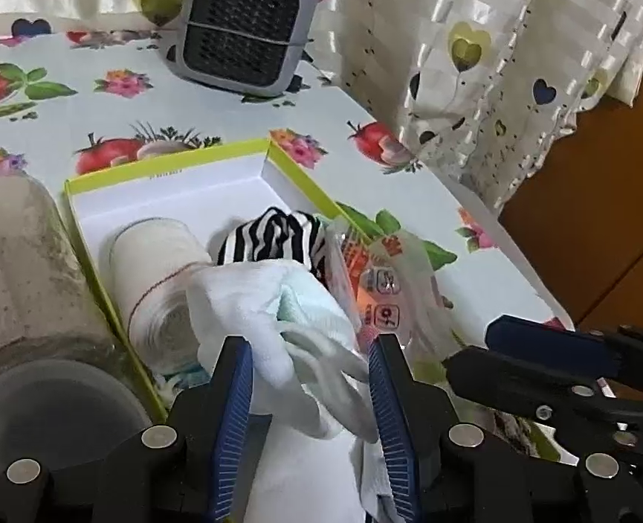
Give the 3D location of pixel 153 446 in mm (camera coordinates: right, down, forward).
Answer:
(-31, 34, 76)

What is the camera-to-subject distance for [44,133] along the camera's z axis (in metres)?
0.299

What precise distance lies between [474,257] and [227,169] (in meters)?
0.201

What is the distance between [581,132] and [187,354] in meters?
0.941

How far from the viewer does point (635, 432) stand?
9.7cm

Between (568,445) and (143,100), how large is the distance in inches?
15.55

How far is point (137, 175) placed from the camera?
0.863ft

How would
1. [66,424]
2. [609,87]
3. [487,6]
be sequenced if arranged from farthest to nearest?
1. [609,87]
2. [487,6]
3. [66,424]

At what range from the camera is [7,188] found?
17.8 centimetres

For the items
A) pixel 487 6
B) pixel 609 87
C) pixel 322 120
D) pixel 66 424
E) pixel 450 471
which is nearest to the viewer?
pixel 450 471

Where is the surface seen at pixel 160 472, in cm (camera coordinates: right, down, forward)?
(-2.8, 3.8, 7.2)

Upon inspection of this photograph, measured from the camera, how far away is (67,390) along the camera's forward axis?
13.5cm

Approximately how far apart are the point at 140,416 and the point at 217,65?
1.124 feet

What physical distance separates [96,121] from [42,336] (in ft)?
0.809

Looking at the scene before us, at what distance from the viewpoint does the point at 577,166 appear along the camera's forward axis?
85.8 centimetres

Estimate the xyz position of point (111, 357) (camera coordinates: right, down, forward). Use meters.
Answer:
(-0.083, 0.040, 0.167)

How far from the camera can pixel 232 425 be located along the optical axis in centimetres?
9.0

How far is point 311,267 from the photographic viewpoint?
0.222m

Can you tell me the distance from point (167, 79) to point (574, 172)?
2.742 feet

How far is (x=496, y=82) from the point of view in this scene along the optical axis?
0.832 m

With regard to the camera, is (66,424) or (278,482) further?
(278,482)

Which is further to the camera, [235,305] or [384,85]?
[384,85]

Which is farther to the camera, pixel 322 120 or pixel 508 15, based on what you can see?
pixel 508 15
